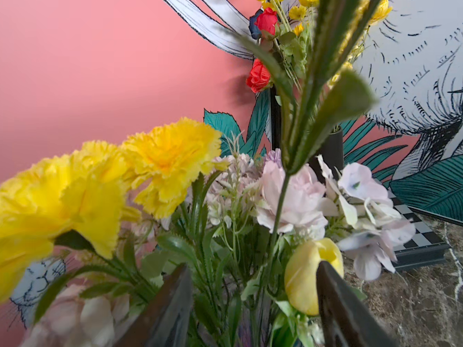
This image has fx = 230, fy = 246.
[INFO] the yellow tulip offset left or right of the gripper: right: 1.2 in
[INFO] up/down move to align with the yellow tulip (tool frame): down: 1.5 in
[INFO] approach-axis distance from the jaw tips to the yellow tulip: 0.9 in
